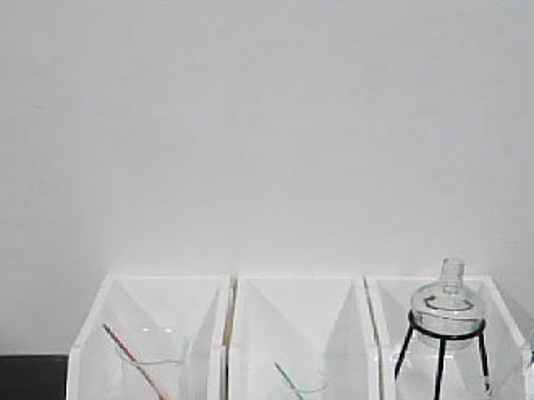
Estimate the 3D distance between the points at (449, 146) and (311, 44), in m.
0.199
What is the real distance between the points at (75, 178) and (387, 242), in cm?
38.3
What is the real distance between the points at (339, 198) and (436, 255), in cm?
14.1
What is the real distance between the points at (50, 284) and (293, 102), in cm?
37.9
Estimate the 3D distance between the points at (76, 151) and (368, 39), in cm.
35.8
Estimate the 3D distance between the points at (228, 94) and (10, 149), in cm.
26.5
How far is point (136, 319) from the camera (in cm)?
100.1
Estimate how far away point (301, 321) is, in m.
1.001
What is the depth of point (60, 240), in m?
0.961
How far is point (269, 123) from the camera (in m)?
0.906
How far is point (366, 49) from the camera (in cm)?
87.4
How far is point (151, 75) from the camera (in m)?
0.884
